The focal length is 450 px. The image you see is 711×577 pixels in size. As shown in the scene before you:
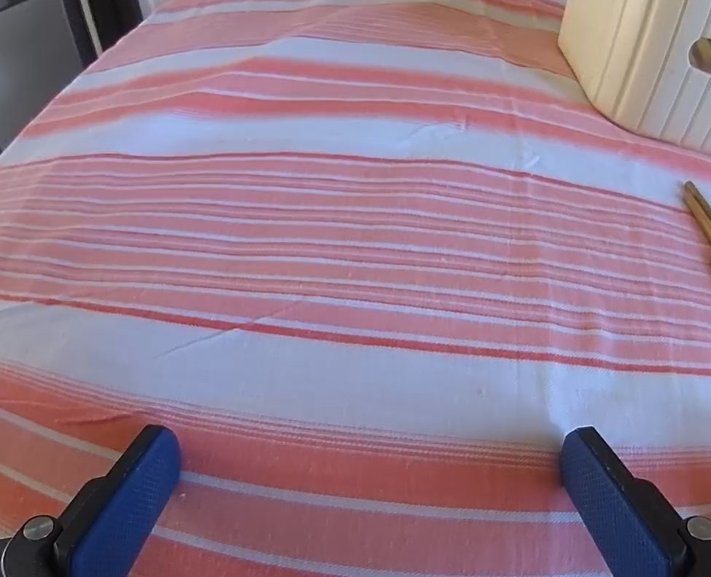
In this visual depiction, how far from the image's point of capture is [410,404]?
115mm

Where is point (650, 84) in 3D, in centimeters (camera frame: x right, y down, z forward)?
(14.5, -10.3, 17.3)

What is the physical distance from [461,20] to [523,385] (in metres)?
0.260

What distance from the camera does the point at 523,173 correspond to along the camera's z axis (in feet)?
0.556

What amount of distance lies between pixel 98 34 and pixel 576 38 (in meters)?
0.716

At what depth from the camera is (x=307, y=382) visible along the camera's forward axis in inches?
4.71

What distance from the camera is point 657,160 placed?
7.05 inches

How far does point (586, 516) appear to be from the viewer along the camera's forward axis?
86 mm

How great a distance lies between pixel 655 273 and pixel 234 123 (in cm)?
18.8

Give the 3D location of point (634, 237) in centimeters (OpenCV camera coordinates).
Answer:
(10.7, -2.1, 15.0)

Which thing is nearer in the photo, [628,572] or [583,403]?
[628,572]

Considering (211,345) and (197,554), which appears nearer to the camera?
(197,554)

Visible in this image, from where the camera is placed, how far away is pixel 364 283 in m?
0.139

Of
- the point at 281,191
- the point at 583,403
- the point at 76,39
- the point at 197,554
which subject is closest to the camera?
the point at 197,554

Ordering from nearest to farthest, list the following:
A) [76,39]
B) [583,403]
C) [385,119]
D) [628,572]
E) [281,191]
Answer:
1. [628,572]
2. [583,403]
3. [281,191]
4. [385,119]
5. [76,39]

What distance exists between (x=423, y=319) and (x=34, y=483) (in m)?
0.128

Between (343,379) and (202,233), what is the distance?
75 millimetres

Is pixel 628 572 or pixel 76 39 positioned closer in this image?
pixel 628 572

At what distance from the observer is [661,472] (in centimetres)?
9.8

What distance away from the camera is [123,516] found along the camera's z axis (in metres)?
0.077

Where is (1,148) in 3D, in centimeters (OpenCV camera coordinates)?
(-88.7, -35.8, 83.2)

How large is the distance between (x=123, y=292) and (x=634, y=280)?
0.177 metres

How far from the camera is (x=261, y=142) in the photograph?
18.3cm
